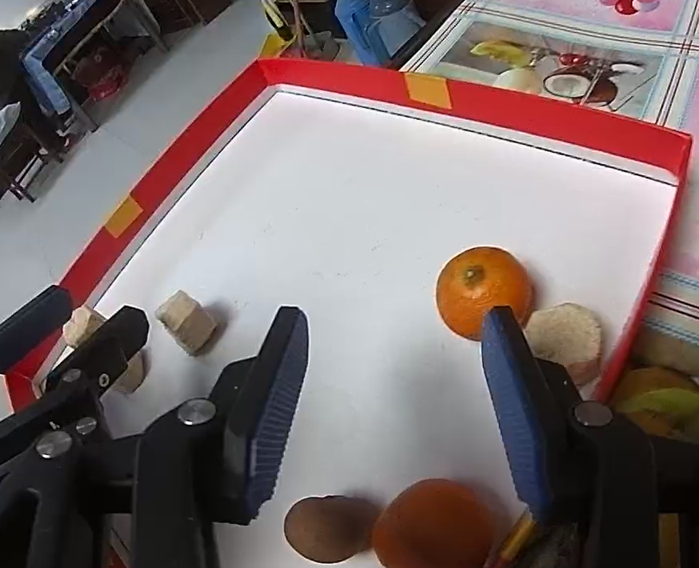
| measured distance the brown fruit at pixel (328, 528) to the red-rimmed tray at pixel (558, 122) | 17cm |
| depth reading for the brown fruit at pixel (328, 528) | 14cm |
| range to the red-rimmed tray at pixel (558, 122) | 18cm |
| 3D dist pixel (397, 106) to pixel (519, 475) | 20cm |
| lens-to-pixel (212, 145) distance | 29cm |
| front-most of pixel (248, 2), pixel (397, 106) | pixel (397, 106) |
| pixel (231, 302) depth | 23cm |
